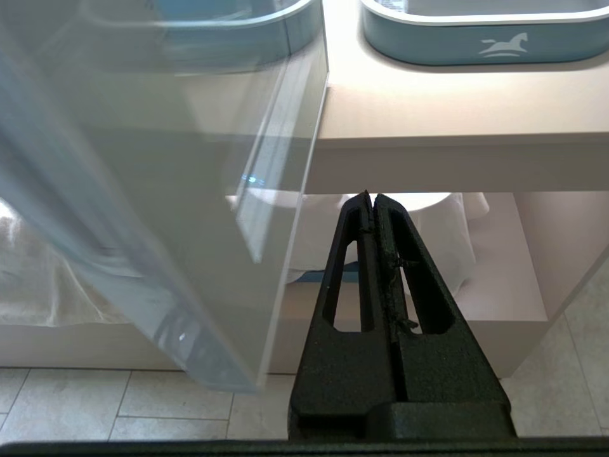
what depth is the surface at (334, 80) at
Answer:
513 millimetres
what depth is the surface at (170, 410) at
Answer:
1196 millimetres
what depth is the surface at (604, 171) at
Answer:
457 millimetres
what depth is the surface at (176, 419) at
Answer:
1180 millimetres
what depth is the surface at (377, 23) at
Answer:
508 millimetres
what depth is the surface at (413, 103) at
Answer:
472 millimetres
